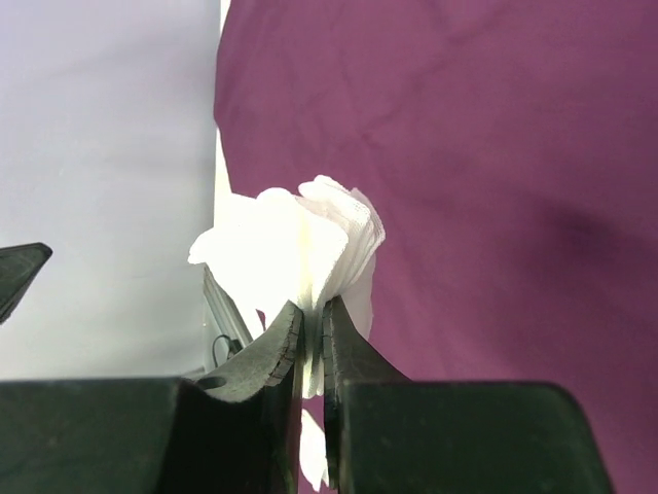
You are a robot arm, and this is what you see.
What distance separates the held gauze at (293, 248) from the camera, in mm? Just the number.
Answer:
133
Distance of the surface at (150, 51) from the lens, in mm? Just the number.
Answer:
553
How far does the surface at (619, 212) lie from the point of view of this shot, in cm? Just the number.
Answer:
15
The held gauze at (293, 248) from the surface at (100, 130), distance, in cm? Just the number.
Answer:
57
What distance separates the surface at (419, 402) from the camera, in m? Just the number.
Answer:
0.03
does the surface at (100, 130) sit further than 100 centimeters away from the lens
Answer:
no
